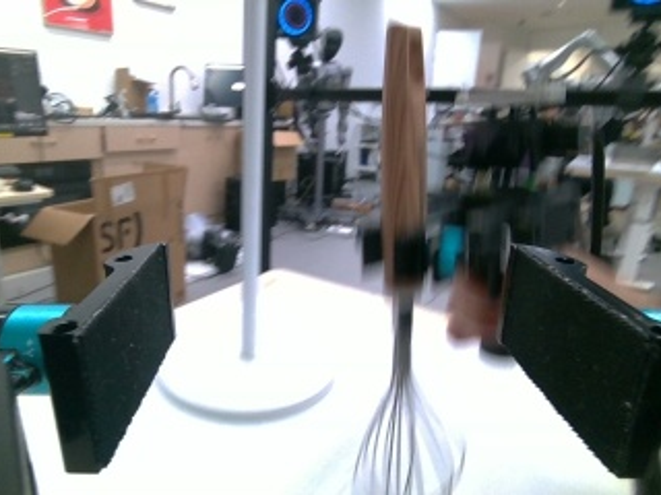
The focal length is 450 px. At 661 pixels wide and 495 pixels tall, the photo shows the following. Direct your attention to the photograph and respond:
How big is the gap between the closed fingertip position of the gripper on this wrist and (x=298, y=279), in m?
0.696

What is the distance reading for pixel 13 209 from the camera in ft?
5.731

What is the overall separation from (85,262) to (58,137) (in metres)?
1.167

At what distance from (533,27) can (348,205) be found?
276.7cm

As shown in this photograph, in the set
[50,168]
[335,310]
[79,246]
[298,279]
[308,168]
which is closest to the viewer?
[335,310]

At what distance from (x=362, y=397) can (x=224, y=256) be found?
7.054 ft

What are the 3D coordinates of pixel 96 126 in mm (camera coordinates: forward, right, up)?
(2574, -1408, 726)

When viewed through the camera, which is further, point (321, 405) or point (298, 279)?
point (298, 279)

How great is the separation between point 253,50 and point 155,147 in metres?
2.796

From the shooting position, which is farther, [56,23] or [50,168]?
[56,23]

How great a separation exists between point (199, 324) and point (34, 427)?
22.8cm

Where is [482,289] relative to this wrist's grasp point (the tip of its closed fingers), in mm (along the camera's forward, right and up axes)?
(143, 84, -16)

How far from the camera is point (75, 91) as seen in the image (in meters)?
2.780

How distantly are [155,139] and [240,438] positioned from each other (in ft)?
9.522

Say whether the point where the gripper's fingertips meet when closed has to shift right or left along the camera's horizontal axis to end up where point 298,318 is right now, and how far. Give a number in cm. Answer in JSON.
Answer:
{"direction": "left", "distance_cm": 4.8}

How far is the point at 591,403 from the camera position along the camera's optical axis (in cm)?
7.8

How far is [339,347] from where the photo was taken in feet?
1.900

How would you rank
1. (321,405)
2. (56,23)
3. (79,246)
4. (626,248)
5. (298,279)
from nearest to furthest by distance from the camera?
(321,405), (298,279), (79,246), (56,23), (626,248)

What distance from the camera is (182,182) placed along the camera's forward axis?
2012 millimetres

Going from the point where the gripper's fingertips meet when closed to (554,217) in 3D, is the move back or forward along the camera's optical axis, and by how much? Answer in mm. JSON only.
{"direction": "forward", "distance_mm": 118}

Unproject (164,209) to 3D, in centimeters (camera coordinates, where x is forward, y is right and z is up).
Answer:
(192.7, -73.6, 16.9)

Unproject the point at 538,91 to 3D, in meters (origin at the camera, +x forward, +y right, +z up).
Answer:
(0.235, 0.105, 0.079)

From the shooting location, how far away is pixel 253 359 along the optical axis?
0.512 meters

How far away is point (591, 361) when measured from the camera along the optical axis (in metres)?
0.078

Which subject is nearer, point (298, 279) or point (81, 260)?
point (298, 279)

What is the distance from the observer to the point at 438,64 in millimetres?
4886

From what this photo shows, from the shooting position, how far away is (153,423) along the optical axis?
41.1cm
